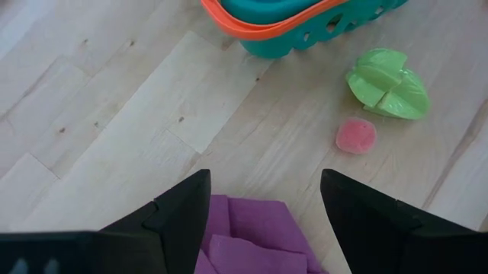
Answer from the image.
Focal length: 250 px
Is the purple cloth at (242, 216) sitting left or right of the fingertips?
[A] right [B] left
B

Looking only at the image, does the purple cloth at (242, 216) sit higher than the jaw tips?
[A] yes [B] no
B

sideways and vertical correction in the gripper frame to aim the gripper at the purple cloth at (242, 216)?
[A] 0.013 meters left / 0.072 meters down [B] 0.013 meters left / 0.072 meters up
A

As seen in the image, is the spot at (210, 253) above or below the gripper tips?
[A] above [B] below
B

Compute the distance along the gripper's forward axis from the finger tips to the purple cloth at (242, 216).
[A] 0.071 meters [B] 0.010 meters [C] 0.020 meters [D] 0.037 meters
A

